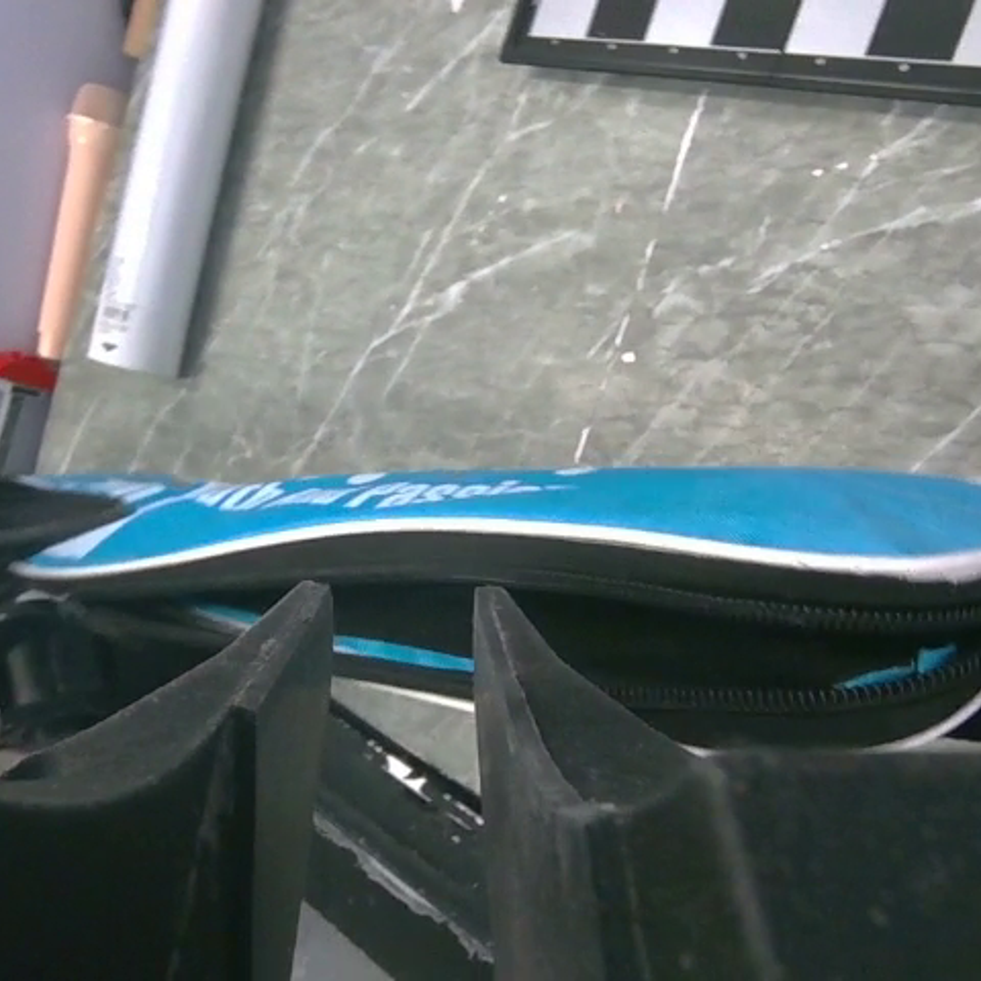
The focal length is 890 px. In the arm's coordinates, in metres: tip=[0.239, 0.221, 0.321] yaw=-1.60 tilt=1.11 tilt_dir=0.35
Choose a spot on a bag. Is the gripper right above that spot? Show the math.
Bag: at (793, 608)
Where the gripper would land: (560, 594)
Offset right in the picture ~ 0.046 m
Offset up in the picture ~ -0.003 m
Picture right, in the arm's axes = (cos(yaw), sin(yaw)) = (cos(-1.60), sin(-1.60)) = (-0.029, -1.000)
Picture up, in the arm's axes = (-sin(yaw), cos(yaw)) = (1.000, -0.029)
Move = offset right * picture right + offset up * picture up = 0.046 * (-0.029, -1.000) + (-0.003) * (1.000, -0.029) = (-0.004, -0.046) m
New position = tip + move = (0.239, 0.221) + (-0.004, -0.046) = (0.235, 0.175) m
Length of the move = sqrt((-0.004)**2 + (-0.046)**2) = 0.046 m
Lined up (within 0.02 m)? 0.046 >= 0.02, so no
